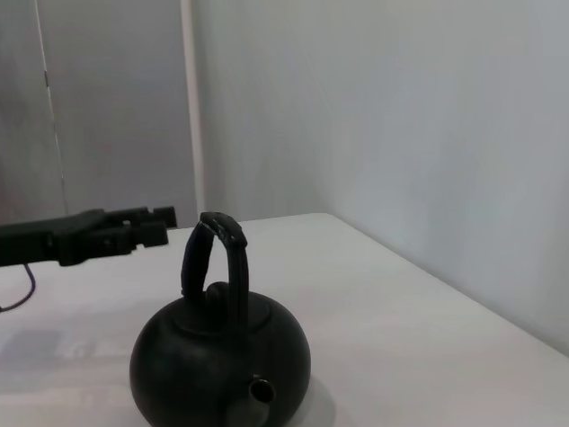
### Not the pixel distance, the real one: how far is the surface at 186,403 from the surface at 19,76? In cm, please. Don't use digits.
one hundred ten centimetres

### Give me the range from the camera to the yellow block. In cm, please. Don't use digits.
not in frame

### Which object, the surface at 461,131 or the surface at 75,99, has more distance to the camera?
the surface at 75,99

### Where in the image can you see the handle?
238,272

